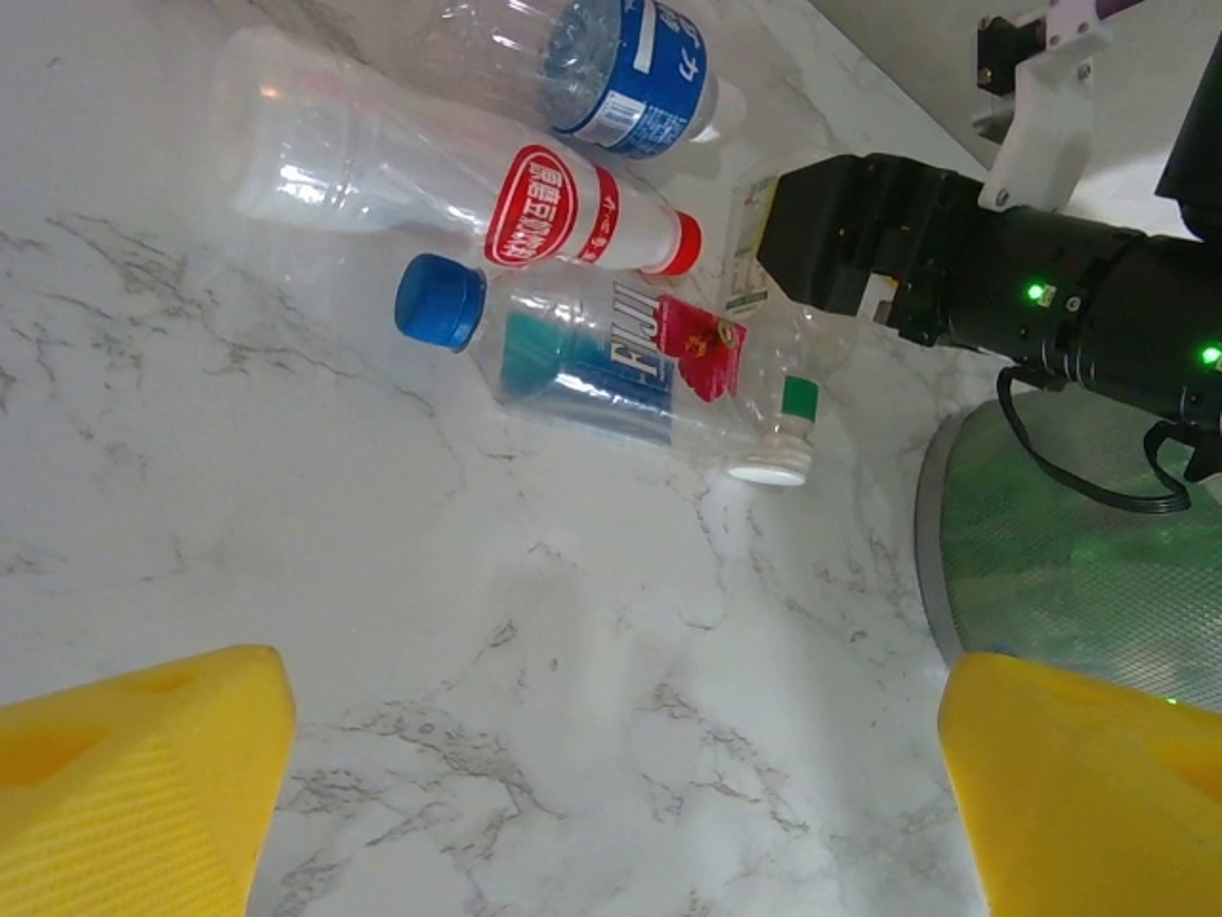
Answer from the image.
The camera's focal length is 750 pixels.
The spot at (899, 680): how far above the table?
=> 0.0 centimetres
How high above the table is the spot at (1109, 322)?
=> 17.7 centimetres
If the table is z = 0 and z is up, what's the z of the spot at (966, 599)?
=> 2.8 centimetres
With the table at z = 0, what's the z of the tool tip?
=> 19.0 centimetres
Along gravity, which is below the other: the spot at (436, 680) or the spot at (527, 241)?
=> The spot at (436, 680)
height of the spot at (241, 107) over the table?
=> 5.4 centimetres
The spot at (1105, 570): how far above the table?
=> 10.8 centimetres
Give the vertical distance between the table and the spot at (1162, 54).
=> 12.1 centimetres
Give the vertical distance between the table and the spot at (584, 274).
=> 4.5 centimetres
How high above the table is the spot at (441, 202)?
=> 4.8 centimetres
